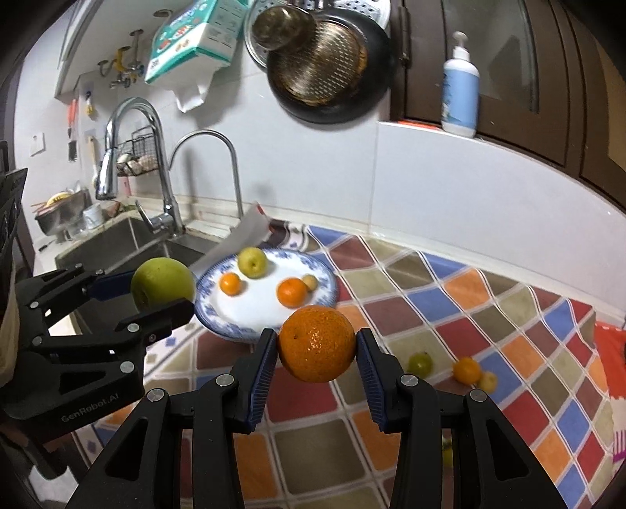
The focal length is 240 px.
> Which is nearer to the camera, would you say: pixel column 243, row 159 or pixel column 307, row 461?
pixel column 307, row 461
> If I'm looking through this camera, how far away is pixel column 409, row 295 (millimetres)? Number only.
352
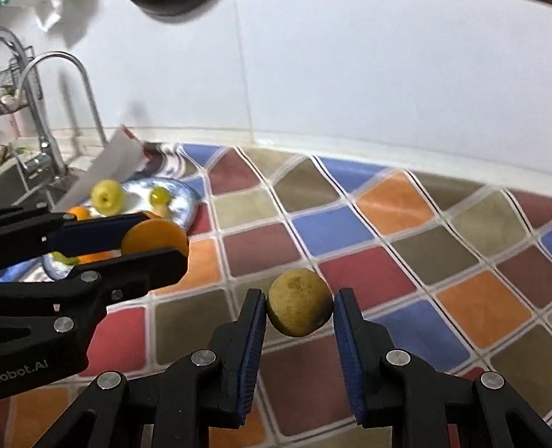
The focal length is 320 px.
> Which is nearer to the camera, would you say: pixel column 123, row 17 or pixel column 449, row 235?
pixel column 449, row 235
> If I'm looking through this camera, how far away is pixel column 483, row 205 (millimetres)? Number only.
278
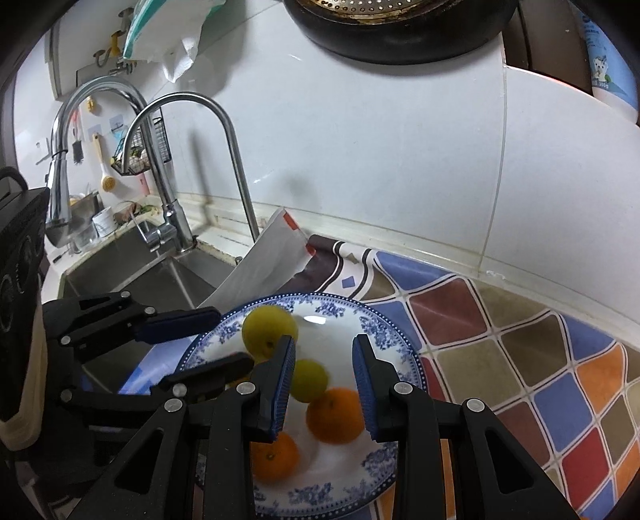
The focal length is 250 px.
> Which is nearer to the camera, would you say: pixel column 320, row 125 or pixel column 212, row 323?
pixel column 212, row 323
> If I'm looking through this camera, how far away is pixel column 395, row 420 (millimetres)? Number only.
67
